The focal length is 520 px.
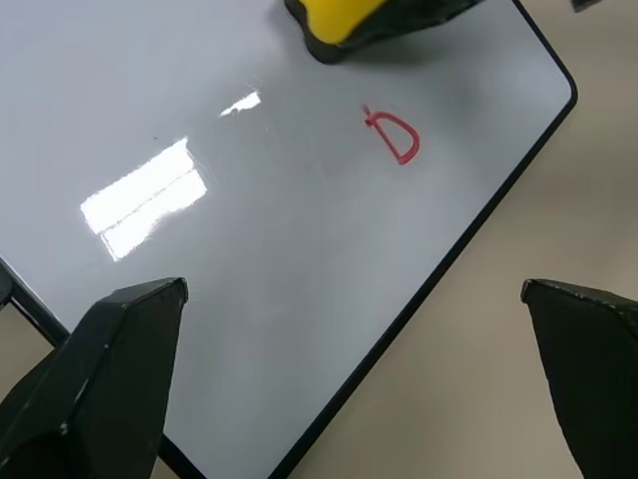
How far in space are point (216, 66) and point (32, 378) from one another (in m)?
0.118

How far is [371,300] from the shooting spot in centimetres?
16.6

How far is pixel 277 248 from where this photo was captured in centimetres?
15.3

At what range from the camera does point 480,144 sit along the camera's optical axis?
20.6 cm

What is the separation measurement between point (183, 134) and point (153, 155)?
0.012m

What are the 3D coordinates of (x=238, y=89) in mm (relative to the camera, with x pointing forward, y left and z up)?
(160, 25, 46)

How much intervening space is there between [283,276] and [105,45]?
8.1cm

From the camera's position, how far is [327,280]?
159 millimetres

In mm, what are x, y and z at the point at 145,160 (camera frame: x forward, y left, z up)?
(139, 47, 21)

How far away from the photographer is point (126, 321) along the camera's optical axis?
7.2 centimetres

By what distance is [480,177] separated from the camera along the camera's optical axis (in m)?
0.202

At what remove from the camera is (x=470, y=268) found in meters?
0.197

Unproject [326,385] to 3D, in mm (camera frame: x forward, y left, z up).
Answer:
(149, -2, -43)

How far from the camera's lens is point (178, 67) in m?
0.151

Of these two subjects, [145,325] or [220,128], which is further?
[220,128]

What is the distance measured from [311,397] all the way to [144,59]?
0.107m

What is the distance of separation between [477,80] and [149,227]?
0.149 meters

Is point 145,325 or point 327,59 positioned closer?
point 145,325

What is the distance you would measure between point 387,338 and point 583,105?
166 millimetres

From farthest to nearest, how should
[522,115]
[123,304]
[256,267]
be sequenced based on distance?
[522,115], [256,267], [123,304]

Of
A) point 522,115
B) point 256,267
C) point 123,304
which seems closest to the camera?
point 123,304

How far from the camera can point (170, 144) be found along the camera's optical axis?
14.4 centimetres
